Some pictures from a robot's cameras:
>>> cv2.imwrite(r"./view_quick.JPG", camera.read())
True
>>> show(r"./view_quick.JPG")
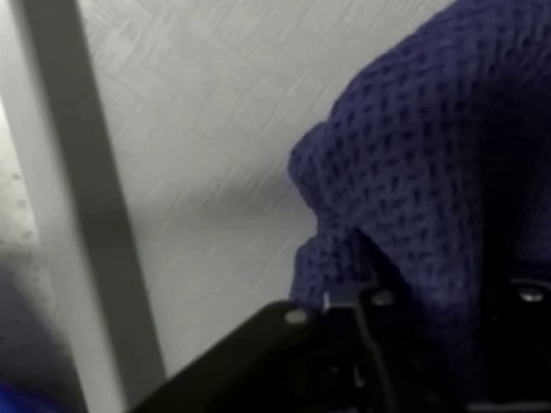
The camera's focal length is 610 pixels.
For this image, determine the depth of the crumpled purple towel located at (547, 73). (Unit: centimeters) 14.0 cm
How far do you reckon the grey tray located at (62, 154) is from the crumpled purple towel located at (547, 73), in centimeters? 12.5 cm
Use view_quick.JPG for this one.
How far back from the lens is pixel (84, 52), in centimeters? 17.0 cm
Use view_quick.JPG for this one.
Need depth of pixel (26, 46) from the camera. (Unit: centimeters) 15.8 cm
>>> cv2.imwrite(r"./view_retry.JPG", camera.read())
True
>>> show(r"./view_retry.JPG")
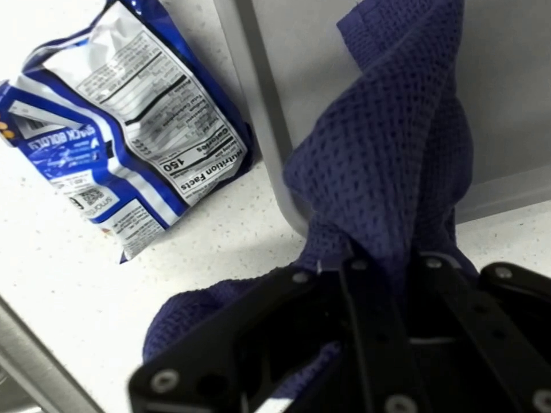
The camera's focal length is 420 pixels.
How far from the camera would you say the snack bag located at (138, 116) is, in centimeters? 21.4 cm
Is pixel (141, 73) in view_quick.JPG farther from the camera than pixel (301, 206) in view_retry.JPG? No
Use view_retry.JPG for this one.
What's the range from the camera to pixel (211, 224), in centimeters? 31.7 cm
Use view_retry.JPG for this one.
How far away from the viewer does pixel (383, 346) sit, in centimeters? 8.4 cm
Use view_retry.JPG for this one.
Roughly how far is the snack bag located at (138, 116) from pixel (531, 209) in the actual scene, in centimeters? 29.8 cm
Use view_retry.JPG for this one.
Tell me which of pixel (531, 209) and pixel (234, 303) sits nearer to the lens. Pixel (234, 303)
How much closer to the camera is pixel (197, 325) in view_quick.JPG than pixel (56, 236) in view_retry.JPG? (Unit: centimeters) 12.7 cm
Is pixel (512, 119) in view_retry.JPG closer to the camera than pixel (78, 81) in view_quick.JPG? No
